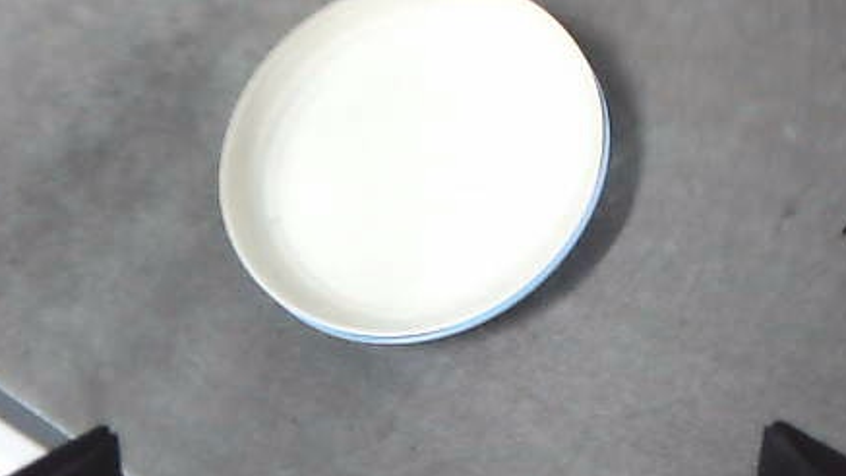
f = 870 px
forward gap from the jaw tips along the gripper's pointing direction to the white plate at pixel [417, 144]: 0.349 m
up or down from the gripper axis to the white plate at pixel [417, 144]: Down
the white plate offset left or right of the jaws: Left 0.012 m
